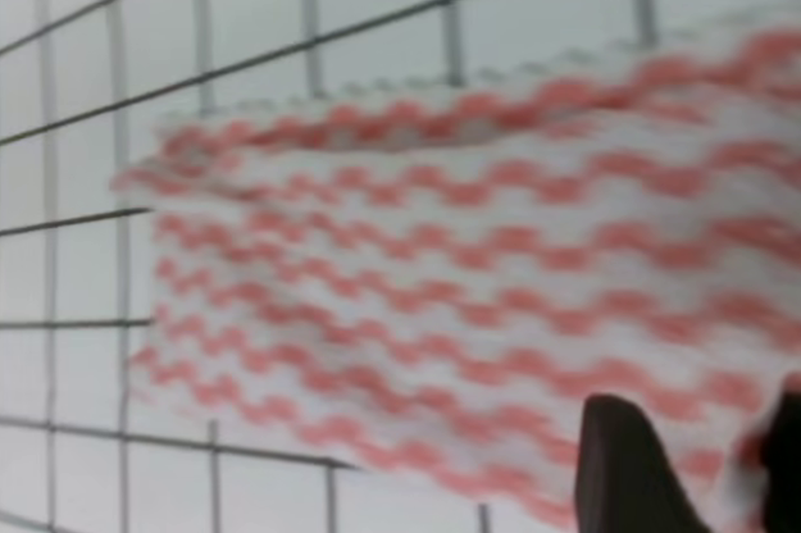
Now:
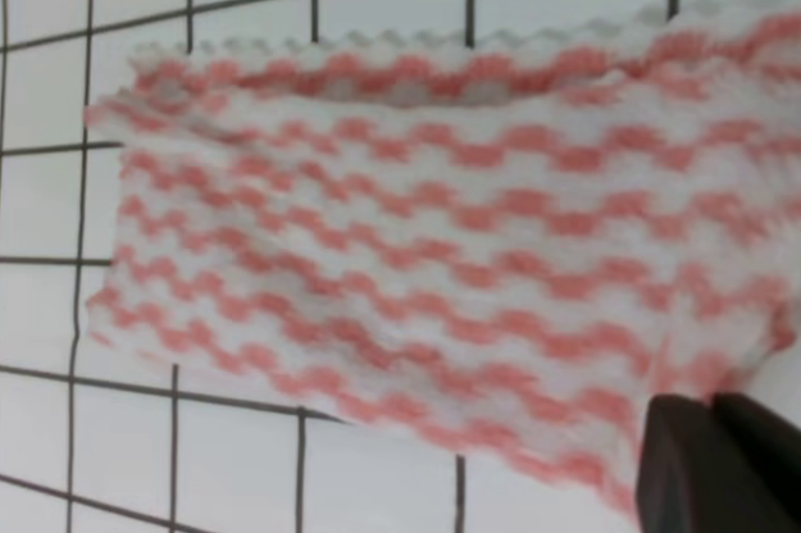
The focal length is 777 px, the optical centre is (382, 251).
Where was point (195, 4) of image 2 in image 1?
[208, 70]
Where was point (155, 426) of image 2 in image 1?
[199, 479]
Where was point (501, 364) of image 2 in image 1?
[512, 405]
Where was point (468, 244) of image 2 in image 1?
[470, 284]
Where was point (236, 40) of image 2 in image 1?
[247, 101]
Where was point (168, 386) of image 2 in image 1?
[207, 440]
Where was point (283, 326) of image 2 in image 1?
[303, 376]
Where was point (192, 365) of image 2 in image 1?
[224, 419]
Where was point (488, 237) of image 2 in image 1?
[489, 276]
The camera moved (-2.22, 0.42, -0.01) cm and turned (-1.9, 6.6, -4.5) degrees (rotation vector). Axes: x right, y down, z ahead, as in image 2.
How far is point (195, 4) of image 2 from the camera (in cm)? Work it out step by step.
In image 1: (208, 70)
Lens distortion: small
Without the rotation = (208, 70) rotated by (1.9, -6.6, 4.5) degrees = (126, 19)
Shift in x = 126 - 195 = -69 px
Pixels from centre = 126 - 382 = -256 px
Depth = (focal length × move right - pixels from centre × move ahead) / shift = (777 × (-2.22) - (-256) × (-0.01)) / (-69) = (-1724.94 - 2.56) / (-69) = -1727.5 / (-69) = 25.0 cm
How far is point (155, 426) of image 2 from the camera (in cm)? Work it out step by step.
In image 1: (199, 479)
Lens distortion: small
Without the rotation = (199, 479) rotated by (1.9, -6.6, 4.5) degrees = (87, 440)
Shift in x = 87 - 155 = -68 px
Pixels from centre = 87 - 382 = -295 px
Depth = (focal length × move right - pixels from centre × move ahead) / shift = (777 × (-2.22) - (-295) × (-0.01)) / (-68) = (-1724.94 - 2.95) / (-68) = -1727.89 / (-68) = 25.4 cm
